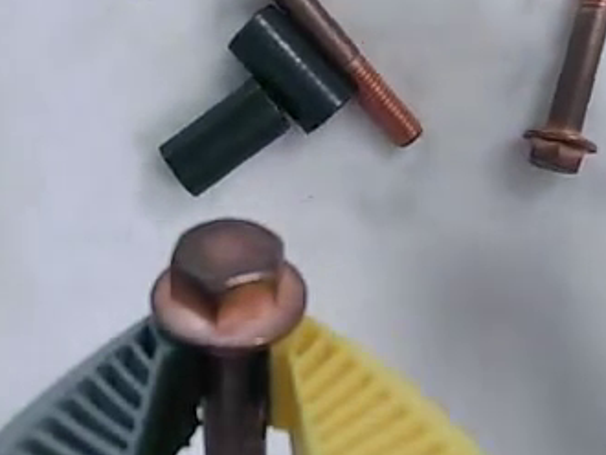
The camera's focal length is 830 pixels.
Seen from the camera, the copper hex-head flanged bolt at [228, 287] lies at a depth of 11.1 centimetres.
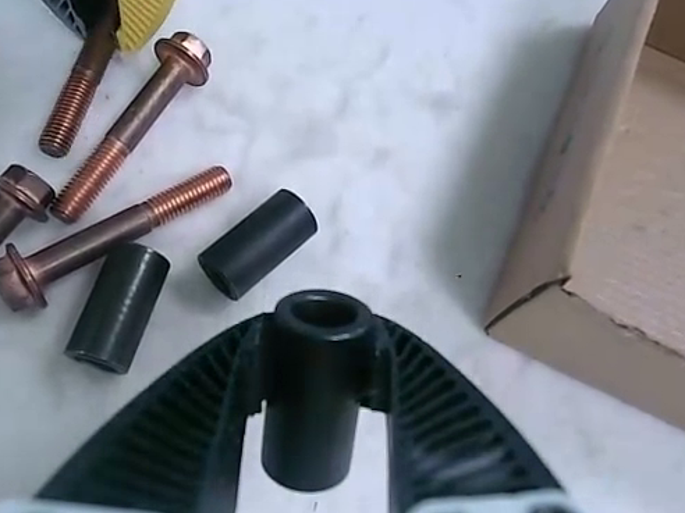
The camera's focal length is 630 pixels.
Seen from the camera, the hollow black sleeve at [316, 402] lies at a depth of 12.2 centimetres.
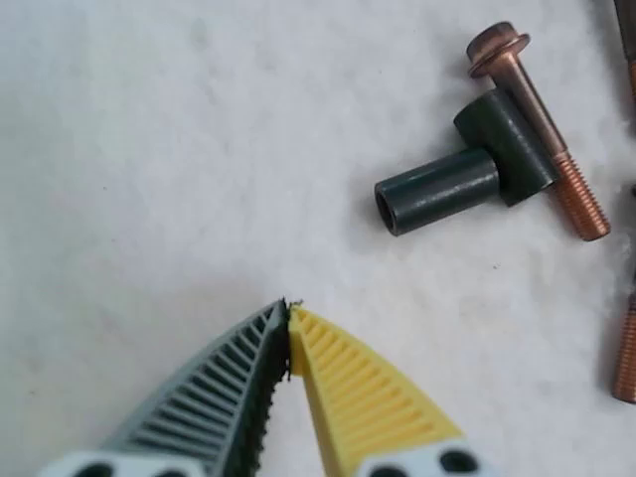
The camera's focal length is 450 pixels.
Seen from the camera, the bolt at [501, 55] lies at a depth of 15.6 centimetres.
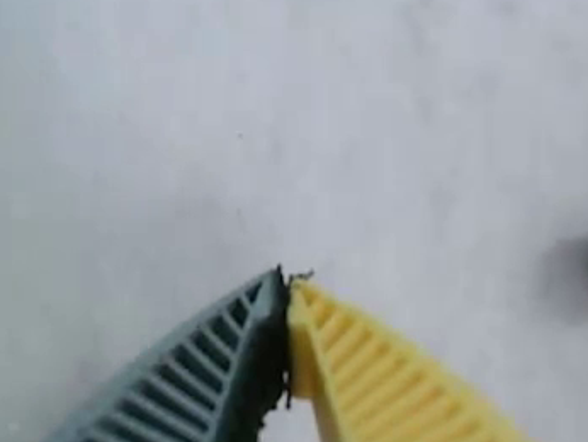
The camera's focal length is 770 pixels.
Seen from the camera, the surface at [109, 272] lies at a depth of 17.2 centimetres.
